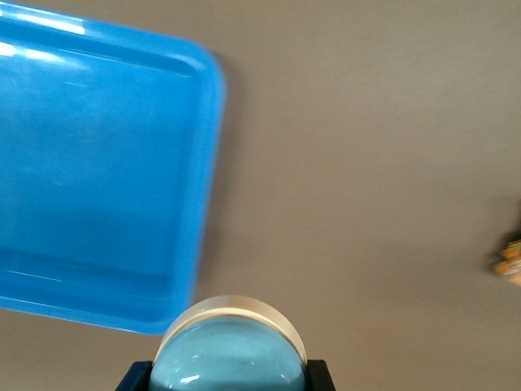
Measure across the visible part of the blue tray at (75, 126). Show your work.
Actual span ≈ 26.0 cm
Edges: (36, 313), (82, 19)
Span in the image = √((82 − 36)² + (313 − 19)²) = 298 px
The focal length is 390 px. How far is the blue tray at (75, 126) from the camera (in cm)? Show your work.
Distance = focal length × actual span ÷ span in the image = 390 × 26.0 ÷ 298 = 34.0 cm
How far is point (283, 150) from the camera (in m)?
0.342
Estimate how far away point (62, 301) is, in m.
0.369
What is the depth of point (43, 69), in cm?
32.0
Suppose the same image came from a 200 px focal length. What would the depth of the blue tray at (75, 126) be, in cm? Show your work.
Distance = focal length × actual span ÷ span in the image = 200 × 26.0 ÷ 298 = 17.4 cm
